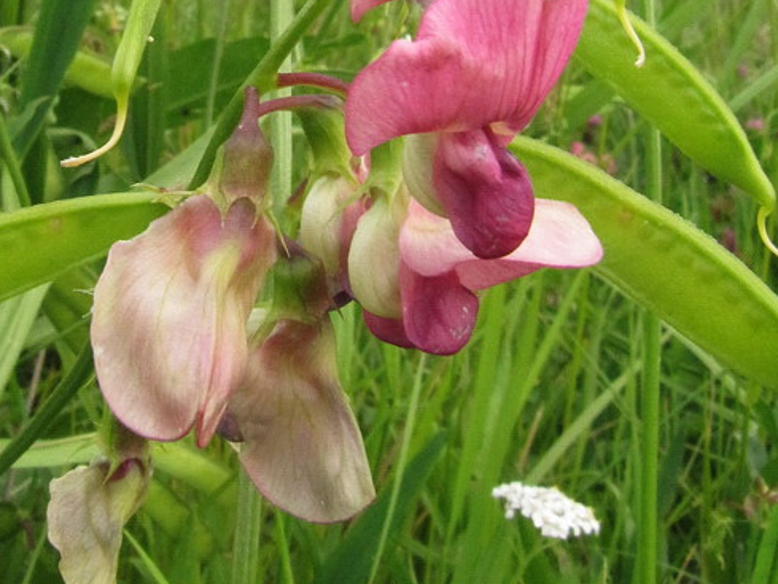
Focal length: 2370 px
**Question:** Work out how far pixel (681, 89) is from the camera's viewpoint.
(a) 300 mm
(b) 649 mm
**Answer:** a

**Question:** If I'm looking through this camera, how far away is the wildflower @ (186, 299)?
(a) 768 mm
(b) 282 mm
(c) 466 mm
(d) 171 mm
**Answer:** b

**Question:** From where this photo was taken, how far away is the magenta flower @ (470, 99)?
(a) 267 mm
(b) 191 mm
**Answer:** a

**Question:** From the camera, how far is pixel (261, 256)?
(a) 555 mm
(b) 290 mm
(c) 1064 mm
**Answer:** b

